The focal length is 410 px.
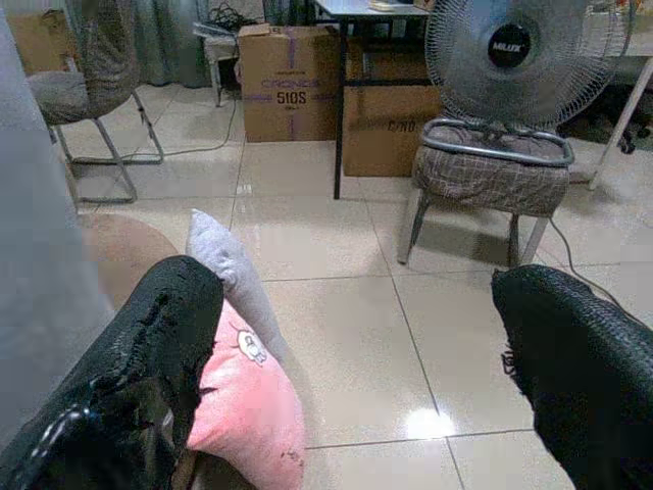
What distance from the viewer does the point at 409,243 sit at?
1303 millimetres

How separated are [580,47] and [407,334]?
795 millimetres

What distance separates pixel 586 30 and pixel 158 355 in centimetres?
115.3

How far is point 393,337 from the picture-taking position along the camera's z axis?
43.78 inches

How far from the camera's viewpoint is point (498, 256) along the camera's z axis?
4.562 feet

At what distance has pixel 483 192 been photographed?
109.0cm

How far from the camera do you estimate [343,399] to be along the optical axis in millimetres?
968

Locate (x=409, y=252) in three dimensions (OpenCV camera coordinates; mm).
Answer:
(275, 36, 1361)

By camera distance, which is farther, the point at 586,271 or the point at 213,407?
the point at 586,271

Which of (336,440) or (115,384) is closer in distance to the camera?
(115,384)

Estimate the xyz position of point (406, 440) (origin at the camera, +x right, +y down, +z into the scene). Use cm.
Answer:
(17.5, 42.8, 89.5)

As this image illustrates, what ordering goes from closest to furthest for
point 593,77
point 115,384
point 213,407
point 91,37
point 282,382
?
point 115,384
point 213,407
point 282,382
point 593,77
point 91,37

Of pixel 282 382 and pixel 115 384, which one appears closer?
pixel 115 384

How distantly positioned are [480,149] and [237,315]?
0.749m

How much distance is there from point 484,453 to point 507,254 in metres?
0.717

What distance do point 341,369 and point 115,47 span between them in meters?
1.295

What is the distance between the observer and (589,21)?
0.915 meters

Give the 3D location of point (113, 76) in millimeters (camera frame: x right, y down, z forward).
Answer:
(-743, -581, 1454)

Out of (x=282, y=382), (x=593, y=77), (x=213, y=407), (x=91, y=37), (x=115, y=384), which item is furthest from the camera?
(x=91, y=37)

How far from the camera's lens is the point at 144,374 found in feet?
0.207

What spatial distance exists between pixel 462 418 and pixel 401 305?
0.355 m

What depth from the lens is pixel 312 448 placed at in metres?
0.879

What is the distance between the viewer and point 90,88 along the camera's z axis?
55.34 inches
